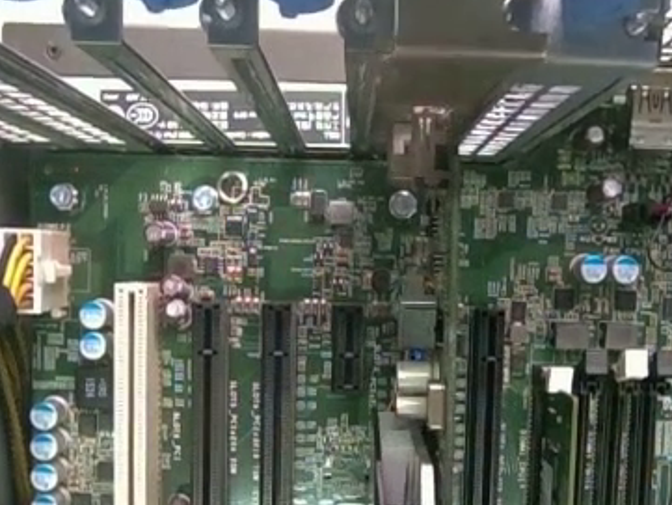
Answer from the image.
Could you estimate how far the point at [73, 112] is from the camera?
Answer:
169 mm
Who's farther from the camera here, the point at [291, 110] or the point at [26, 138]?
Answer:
The point at [26, 138]
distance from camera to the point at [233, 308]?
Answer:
221 mm
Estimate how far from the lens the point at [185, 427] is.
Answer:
220 mm
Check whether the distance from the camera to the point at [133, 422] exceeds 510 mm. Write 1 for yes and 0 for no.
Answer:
0
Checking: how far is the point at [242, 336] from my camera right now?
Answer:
221 mm
